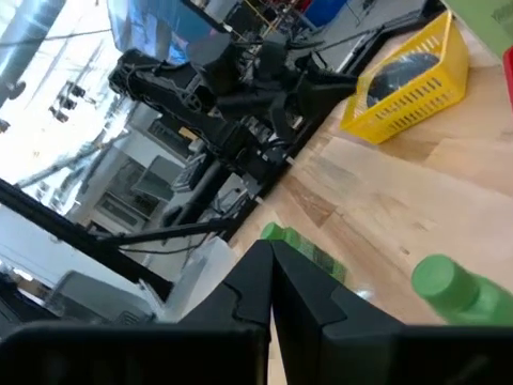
> Which sideways direction should the gripper take to line up with the green bottle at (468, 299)?
A) left
B) right
B) right
> Imagine sliding the round cap at (445, 283) to where the green bottle at (468, 299) is: how far left/right, up/down and forward/back does it go, by the camera's axes? (in inches)
0.4 inches to the right, 0.3 inches down, 0.0 inches forward
